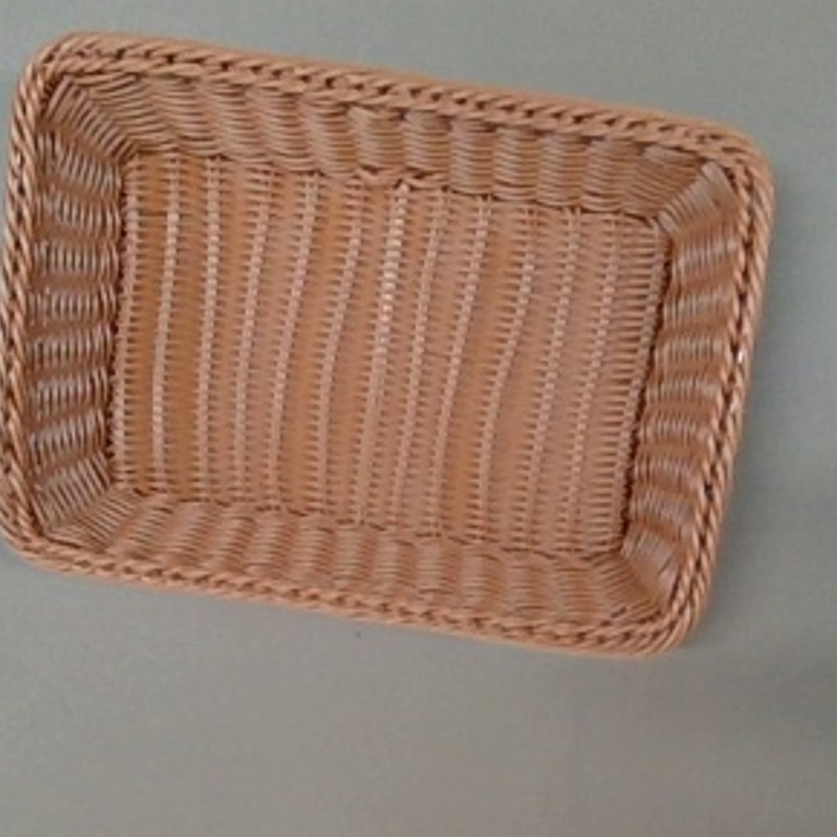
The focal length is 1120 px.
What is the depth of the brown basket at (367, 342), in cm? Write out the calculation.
Physical span: about 34.3 cm
Edges: (1, 288), (743, 401)
Apparent span = sqrt((743 - 1)^2 + (401 - 288)^2) = 751 px
Depth = focal length * physical span / apparent span = 1120 * 34.3 / 751 = 51.2 cm
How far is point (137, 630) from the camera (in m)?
0.597
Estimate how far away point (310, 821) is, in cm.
61.3
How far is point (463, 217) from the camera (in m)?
0.552
